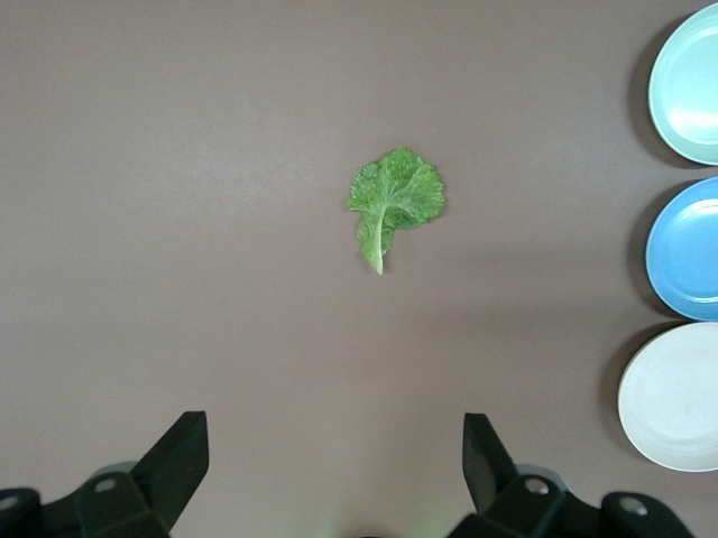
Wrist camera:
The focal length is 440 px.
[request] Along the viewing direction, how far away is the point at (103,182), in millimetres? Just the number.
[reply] 630
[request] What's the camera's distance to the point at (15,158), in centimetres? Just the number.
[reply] 63.1
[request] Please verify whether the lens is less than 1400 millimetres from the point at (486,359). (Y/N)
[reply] Y.
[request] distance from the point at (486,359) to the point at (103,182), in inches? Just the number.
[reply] 24.3
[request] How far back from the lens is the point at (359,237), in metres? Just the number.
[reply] 0.623
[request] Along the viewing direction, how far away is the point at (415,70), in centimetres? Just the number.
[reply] 58.3
